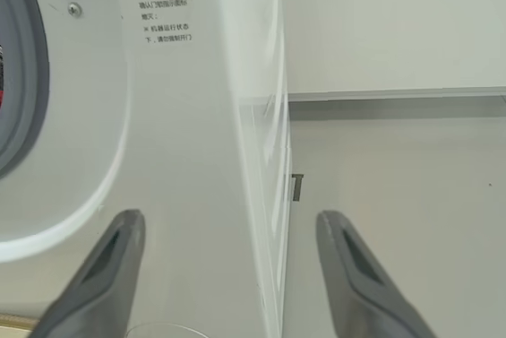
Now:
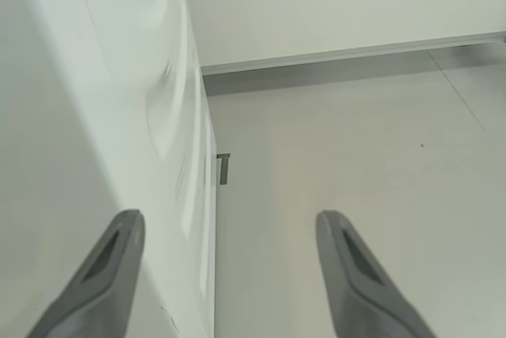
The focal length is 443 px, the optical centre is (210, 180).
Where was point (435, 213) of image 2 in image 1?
[497, 249]
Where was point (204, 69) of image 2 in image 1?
[290, 96]
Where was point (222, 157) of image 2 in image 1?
[296, 176]
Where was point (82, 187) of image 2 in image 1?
[223, 178]
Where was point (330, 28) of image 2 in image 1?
[408, 67]
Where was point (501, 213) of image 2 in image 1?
out of view
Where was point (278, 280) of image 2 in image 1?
hidden
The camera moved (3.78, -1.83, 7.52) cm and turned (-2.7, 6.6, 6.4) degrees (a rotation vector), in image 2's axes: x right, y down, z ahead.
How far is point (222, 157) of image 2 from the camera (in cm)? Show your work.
Match in image 1: (296, 176)
Lens distortion: small
With the camera's turn undone = (296, 176) rotated by (2.7, -6.6, -6.4) degrees = (242, 149)
Disparity in x = 242 - 222 = 20 px
Pixels from centre = 242 - 210 = 32 px
Depth = (focal length · move right - pixels from centre · move ahead) / disparity = (443 · 3.78 - 32 · 7.52) / 20 = (1674.54 - 240.64) / 20 = 1433.9 / 20 = 71.7 cm
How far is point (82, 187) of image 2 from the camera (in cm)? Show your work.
Match in image 1: (223, 178)
Lens distortion: small
With the camera's turn undone = (223, 178) rotated by (2.7, -6.6, -6.4) degrees = (170, 158)
Disparity in x = 170 - 82 = 88 px
Pixels from centre = 170 - 210 = -40 px
Depth = (focal length · move right - pixels from centre · move ahead) / disparity = (443 · 3.78 - (-40) · 7.52) / 88 = (1674.54 - (-300.8)) / 88 = 1975.34 / 88 = 22.4 cm
